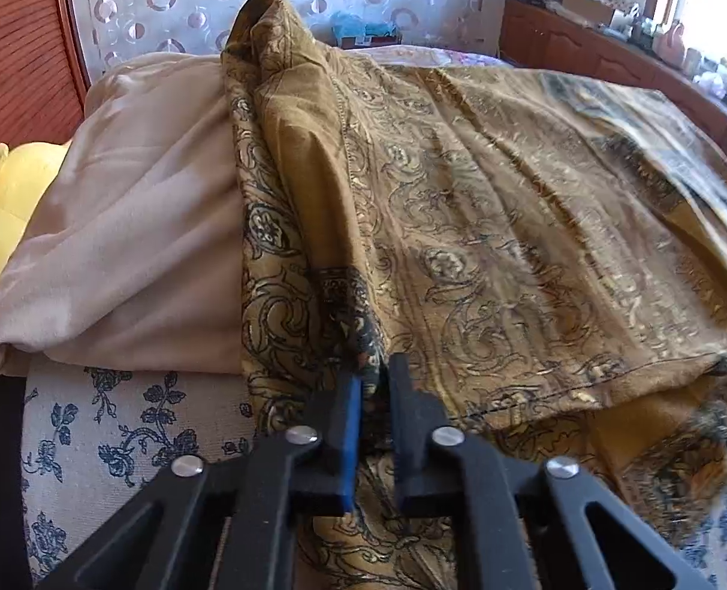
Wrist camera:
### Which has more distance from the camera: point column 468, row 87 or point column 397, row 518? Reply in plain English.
Point column 468, row 87, it's more distant.

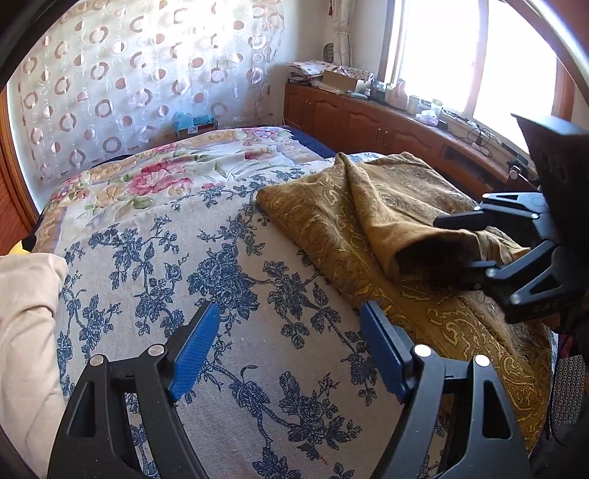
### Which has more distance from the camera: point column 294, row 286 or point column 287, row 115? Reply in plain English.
Point column 287, row 115, it's more distant.

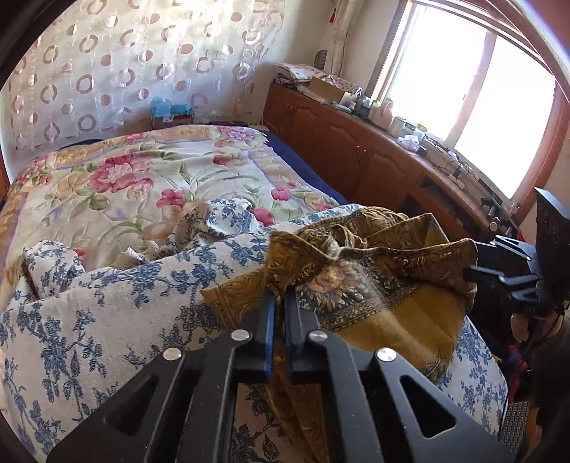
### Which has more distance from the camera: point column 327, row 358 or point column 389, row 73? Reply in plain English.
Point column 389, row 73, it's more distant.

